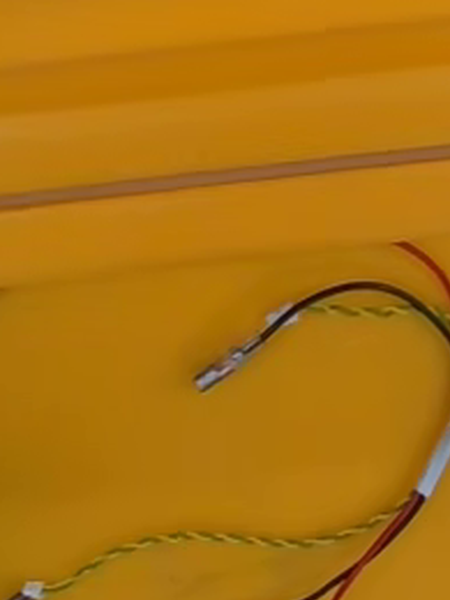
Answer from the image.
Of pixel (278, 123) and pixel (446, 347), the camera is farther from pixel (446, 347).
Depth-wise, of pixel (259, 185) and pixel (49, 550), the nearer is pixel (259, 185).
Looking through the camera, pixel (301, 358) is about 26 cm away.
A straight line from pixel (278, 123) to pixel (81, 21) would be 8 cm long.
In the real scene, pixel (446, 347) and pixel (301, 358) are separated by 4 cm, point to point.
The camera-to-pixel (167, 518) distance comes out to 27 cm.
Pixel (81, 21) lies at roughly 23 cm from the camera.
